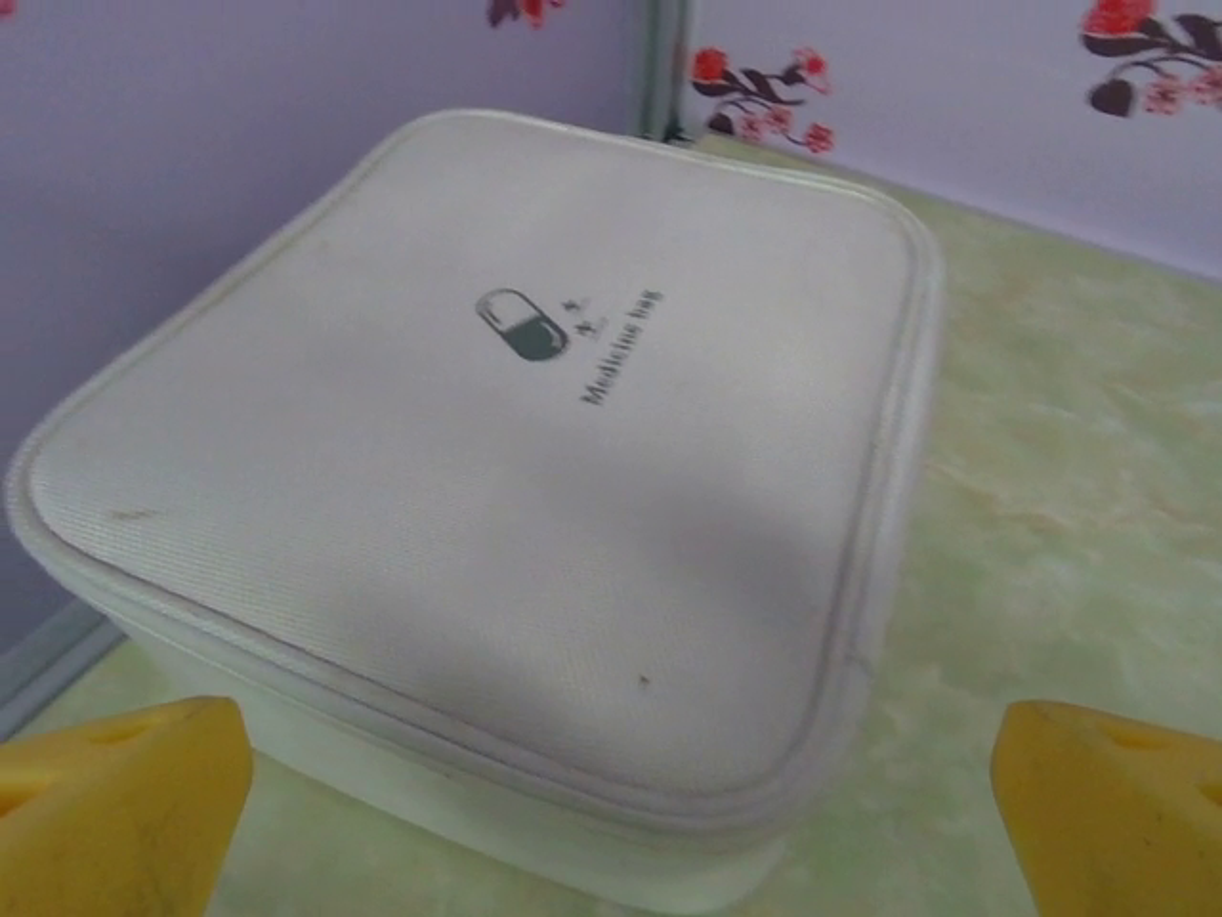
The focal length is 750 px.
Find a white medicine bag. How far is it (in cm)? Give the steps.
Location: (499, 440)
Endpoints: (155, 334), (890, 598)
Size in pixels = √((890 - 155)² + (598 - 334)²) = 781 px
Real size ≈ 22.2 cm
Distance from the camera = focal length × real size / size in pixels = 750 × 22.2 / 781 = 21.3 cm
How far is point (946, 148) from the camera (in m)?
0.476
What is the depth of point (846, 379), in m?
0.224
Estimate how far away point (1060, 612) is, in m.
0.276
